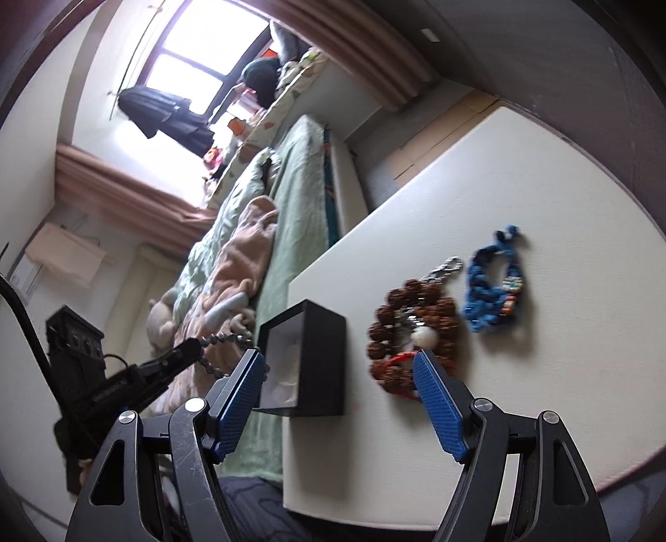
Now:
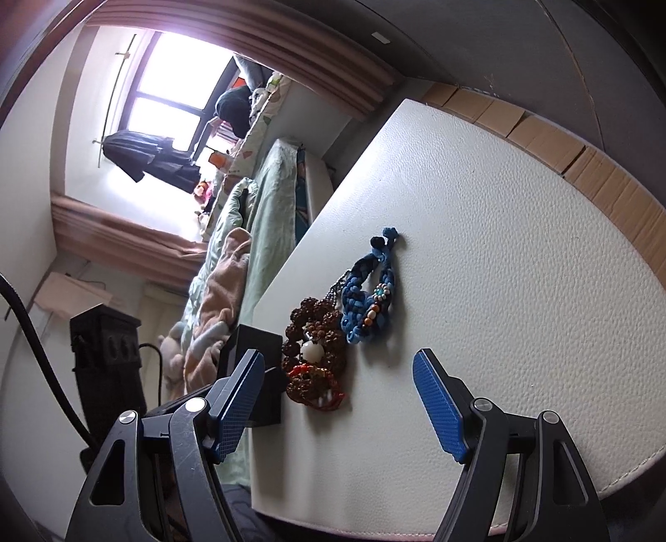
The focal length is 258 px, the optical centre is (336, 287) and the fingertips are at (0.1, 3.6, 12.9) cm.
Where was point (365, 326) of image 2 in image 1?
[505, 315]
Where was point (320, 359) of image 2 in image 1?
[436, 346]
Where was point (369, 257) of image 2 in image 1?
[490, 248]
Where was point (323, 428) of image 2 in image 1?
[422, 421]
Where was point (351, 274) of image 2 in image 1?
[472, 263]
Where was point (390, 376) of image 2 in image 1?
[519, 365]
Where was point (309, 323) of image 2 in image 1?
[418, 307]
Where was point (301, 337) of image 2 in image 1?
[396, 321]
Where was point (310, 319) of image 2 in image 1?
[418, 302]
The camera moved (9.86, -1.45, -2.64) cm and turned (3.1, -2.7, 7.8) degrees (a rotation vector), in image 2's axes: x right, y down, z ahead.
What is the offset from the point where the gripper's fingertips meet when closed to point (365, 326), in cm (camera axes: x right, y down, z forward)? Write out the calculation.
In image 1: (505, 315)
Lens distortion: too large to triangulate
Estimated depth: about 16.9 cm
Right of the camera = (x - centre x) * depth / focal length = (365 - 336) * 16.9 / 258 = 1.9 cm
Down from the camera = (y - centre y) * depth / focal length = (326 - 287) * 16.9 / 258 = 2.6 cm
From the fingertips = (right, down, depth) - fingertips = (1.9, 2.6, 16.9) - (0.1, 3.6, 12.9) = (1.8, -1.0, 4.0) cm
Is that point where the fingertips would close? no
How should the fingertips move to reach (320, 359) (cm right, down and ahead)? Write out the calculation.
In image 1: (436, 346)
Lens distortion: small
Without the rotation = (436, 346) rotated by (-3.1, 2.7, -7.8) degrees = (460, 347)
Parallax in x = 460 - 320 = 140 px
Pixels from centre = 460 - 336 = 124 px
Depth = (focal length * move right - pixels from centre * move ahead) / parallax = (258 * 9.86 - 124 * (-2.64)) / 140 = (2543.88 - (-327.36)) / 140 = 2871.24 / 140 = 20.5 cm
Right of the camera: about -1.3 cm
Down from the camera: about 5.9 cm
From the fingertips = (right, down, depth) - fingertips = (-1.3, 5.9, 20.5) - (0.1, 3.6, 12.9) = (-1.4, 2.3, 7.6) cm
Is that point where the fingertips would close? no
